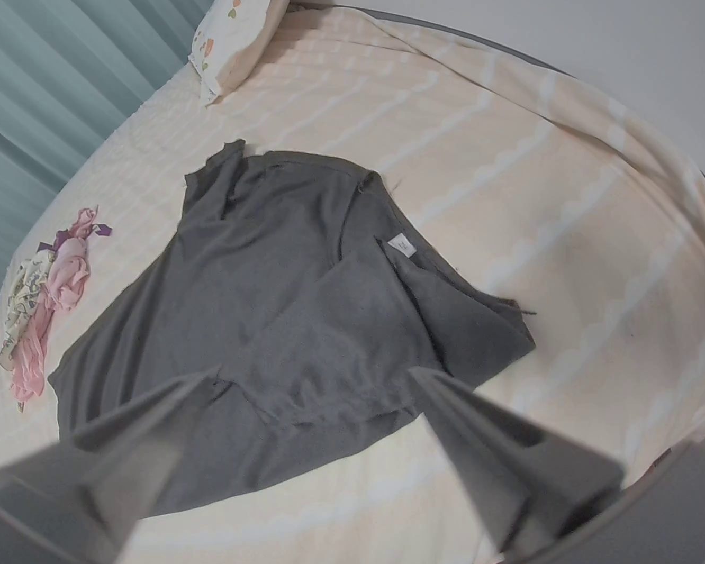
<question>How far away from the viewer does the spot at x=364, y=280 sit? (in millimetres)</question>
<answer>Maybe 207 mm.</answer>
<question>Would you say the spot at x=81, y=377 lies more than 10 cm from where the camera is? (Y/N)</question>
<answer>Y.</answer>
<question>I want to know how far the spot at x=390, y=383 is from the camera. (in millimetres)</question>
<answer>About 177 mm from the camera.</answer>
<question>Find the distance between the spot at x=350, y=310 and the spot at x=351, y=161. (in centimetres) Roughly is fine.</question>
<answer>Close to 17 cm.</answer>
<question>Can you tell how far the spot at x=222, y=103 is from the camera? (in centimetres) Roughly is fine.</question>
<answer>Roughly 43 cm from the viewpoint.</answer>
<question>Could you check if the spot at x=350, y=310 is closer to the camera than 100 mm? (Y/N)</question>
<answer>N.</answer>
